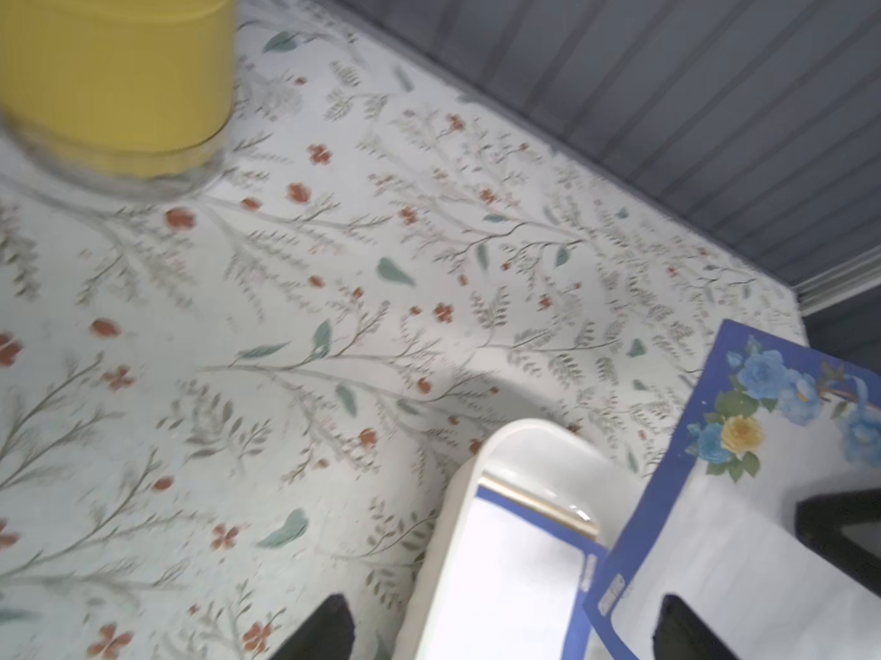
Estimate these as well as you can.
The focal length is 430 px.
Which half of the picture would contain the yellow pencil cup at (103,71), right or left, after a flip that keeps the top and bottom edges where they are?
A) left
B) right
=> B
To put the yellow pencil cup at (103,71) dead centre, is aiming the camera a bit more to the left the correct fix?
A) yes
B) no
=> A
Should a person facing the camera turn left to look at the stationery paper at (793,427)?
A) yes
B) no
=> A
